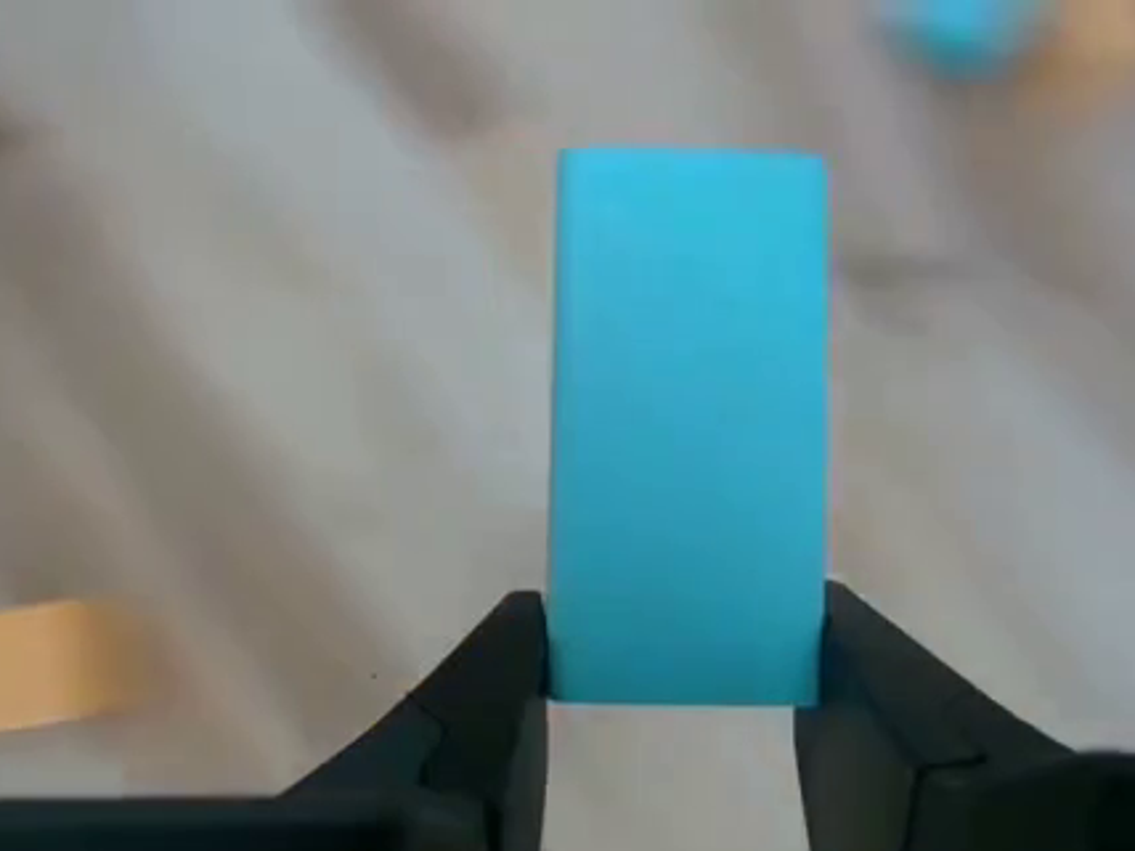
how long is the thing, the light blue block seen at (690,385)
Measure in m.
0.057

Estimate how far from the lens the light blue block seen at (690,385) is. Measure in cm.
8.9

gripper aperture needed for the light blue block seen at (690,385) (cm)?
2.8

